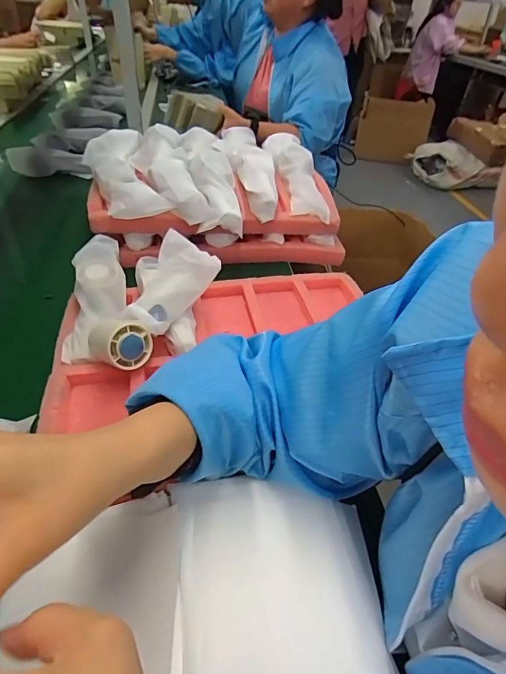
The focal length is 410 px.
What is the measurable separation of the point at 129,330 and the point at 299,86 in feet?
3.388

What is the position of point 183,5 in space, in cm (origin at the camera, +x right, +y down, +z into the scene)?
(-37.3, -178.4, 222.1)

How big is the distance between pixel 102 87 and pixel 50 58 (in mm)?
412

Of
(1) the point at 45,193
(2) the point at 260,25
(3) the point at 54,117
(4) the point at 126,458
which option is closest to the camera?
(4) the point at 126,458

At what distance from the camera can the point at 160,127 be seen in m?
0.812

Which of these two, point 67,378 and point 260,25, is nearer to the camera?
point 67,378

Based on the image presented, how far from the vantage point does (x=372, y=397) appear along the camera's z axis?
27.2 cm

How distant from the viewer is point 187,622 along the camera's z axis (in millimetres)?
287

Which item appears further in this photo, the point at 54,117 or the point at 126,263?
the point at 54,117

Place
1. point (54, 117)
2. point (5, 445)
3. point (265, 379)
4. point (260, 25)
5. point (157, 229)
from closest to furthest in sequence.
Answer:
point (5, 445) < point (265, 379) < point (157, 229) < point (54, 117) < point (260, 25)

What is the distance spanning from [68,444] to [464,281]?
0.745 feet

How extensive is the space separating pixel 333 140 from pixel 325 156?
6.5 cm

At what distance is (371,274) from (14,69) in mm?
1330

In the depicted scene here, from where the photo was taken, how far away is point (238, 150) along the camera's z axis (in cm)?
75.3

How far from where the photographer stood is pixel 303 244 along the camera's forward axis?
737 millimetres

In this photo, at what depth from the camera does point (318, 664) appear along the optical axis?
270mm

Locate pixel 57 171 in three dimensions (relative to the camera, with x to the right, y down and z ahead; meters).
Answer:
(-0.446, -0.378, 0.954)

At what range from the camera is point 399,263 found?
1.489 metres

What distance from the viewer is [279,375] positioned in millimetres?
354

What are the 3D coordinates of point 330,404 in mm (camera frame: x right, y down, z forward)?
(57, 50, 302)

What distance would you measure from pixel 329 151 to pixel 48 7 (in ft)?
6.209

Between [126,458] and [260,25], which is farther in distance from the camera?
[260,25]

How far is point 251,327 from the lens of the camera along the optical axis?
1.940 feet
